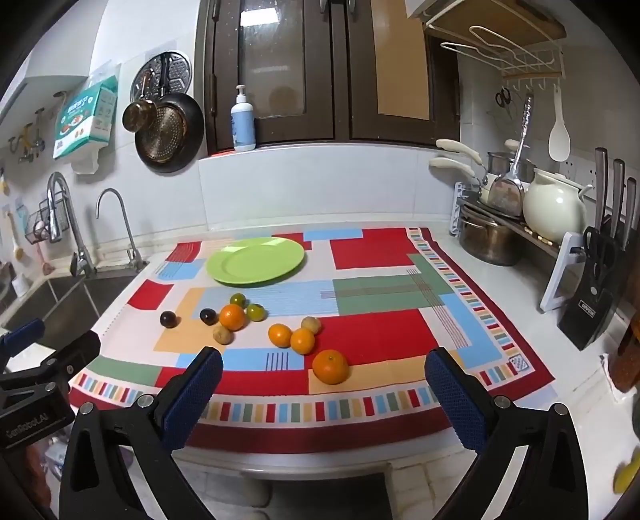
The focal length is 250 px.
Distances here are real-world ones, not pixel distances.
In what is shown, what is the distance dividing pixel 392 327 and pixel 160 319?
375 mm

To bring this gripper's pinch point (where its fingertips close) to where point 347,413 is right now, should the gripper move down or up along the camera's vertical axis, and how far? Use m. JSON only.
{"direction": "down", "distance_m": 0.111}

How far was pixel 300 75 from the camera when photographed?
51.3 centimetres

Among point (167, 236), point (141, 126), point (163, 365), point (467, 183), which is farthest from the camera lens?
point (167, 236)

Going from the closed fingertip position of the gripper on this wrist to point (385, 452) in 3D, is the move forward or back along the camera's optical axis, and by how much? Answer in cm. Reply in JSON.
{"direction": "forward", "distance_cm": 5.9}

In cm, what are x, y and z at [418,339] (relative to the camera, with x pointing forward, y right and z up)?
(32.6, 13.5, -9.1)

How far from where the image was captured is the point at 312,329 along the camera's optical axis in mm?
330

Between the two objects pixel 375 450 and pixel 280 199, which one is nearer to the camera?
pixel 375 450

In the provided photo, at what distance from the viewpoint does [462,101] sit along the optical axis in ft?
1.707

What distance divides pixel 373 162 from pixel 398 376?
519mm

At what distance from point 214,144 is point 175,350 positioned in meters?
0.561

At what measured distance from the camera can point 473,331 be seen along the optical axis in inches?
12.82

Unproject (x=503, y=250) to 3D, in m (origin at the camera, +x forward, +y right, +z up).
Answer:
(0.485, 0.438, 0.060)

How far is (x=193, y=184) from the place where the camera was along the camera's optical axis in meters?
0.569

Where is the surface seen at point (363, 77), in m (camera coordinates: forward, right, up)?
(0.509, 0.107, 0.543)

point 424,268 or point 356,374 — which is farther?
point 424,268

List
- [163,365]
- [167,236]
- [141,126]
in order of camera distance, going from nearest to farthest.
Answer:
[163,365]
[141,126]
[167,236]

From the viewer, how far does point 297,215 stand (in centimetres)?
64.4

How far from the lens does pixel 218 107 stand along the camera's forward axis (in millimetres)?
522

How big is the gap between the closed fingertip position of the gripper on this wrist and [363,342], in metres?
0.213

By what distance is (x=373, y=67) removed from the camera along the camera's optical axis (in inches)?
19.32

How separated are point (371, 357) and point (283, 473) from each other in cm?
18.2

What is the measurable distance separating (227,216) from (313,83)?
44.2 centimetres

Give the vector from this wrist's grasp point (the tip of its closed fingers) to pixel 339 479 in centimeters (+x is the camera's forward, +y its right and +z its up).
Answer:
(4.8, 1.4, -16.1)

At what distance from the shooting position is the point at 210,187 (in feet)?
1.903

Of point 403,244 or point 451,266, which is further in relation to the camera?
point 403,244

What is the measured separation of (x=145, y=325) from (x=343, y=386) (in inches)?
14.00
